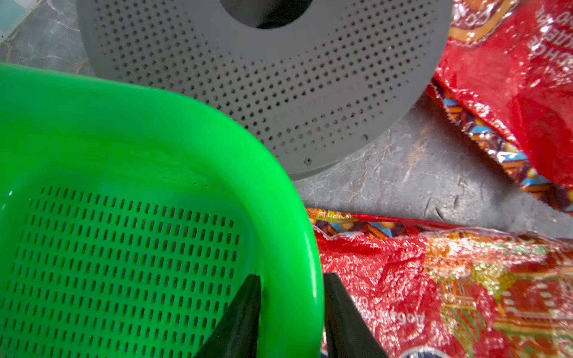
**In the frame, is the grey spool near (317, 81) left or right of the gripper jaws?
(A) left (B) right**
B

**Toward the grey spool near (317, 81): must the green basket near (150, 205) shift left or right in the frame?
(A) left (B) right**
B

